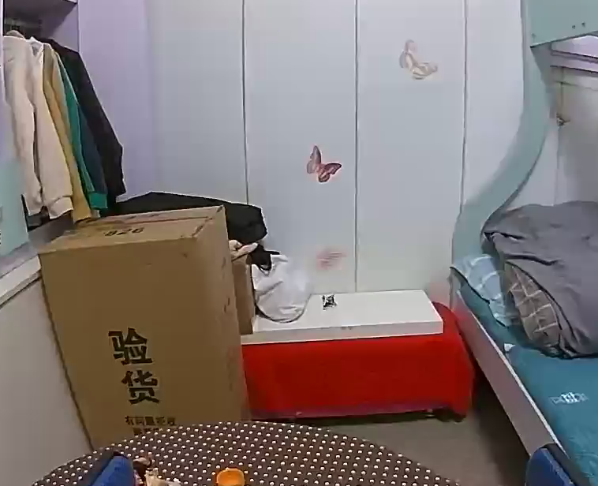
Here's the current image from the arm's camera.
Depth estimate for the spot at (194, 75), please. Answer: 1.69 m
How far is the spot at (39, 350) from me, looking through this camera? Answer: 1.10 m
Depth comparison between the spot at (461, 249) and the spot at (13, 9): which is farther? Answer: the spot at (461, 249)
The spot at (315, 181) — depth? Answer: 1.78 m
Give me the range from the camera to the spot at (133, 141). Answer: 1.68 m
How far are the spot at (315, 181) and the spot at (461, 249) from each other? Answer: 0.61 m
